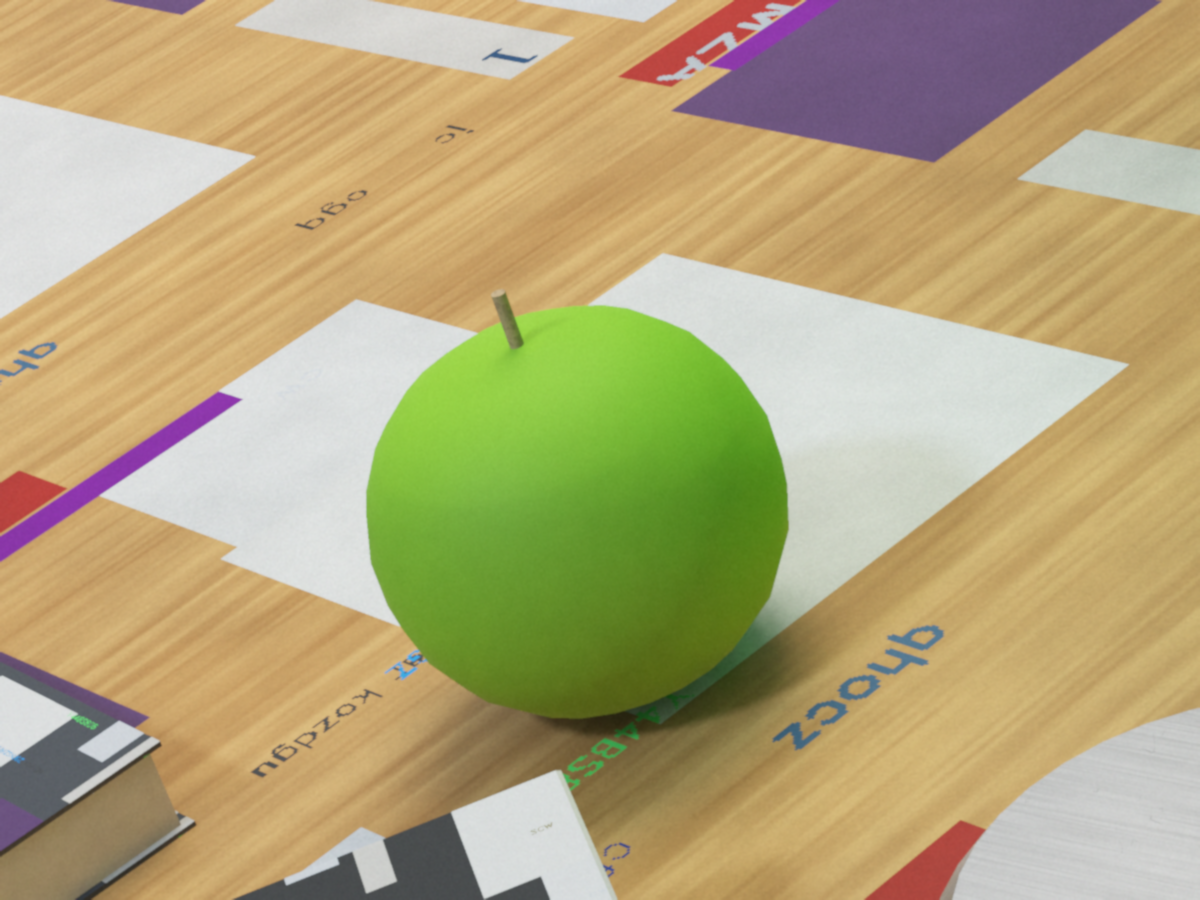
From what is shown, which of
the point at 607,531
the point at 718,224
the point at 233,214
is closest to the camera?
the point at 607,531

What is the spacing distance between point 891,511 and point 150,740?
13.8 cm

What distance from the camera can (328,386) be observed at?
838 mm

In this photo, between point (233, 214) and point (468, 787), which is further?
point (233, 214)

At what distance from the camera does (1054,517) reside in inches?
27.72

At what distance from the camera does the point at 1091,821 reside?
56.2 centimetres

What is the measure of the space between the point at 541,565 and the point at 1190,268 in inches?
6.86

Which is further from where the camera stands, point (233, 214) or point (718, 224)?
point (233, 214)

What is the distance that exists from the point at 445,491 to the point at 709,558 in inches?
1.75

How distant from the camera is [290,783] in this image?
70.6 cm

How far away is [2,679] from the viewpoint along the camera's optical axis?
732 millimetres

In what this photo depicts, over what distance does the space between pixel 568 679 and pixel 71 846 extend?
0.09m

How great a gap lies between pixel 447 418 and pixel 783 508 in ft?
0.20

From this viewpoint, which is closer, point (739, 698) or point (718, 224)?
point (739, 698)

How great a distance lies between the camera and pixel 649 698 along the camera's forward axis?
677 mm

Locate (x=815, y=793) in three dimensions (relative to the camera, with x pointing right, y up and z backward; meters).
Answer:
(0.035, -0.056, -0.653)

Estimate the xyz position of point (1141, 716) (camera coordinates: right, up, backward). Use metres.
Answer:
(0.086, -0.042, -0.644)

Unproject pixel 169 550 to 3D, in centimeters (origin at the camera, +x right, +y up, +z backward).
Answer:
(-8.5, -2.0, -79.7)

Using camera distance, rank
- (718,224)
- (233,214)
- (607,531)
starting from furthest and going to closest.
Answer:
(233,214), (718,224), (607,531)

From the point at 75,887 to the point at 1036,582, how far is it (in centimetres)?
17.2

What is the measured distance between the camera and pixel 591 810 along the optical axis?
66.9 centimetres

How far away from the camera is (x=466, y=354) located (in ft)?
2.23

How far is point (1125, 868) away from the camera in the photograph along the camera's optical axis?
21.67 inches
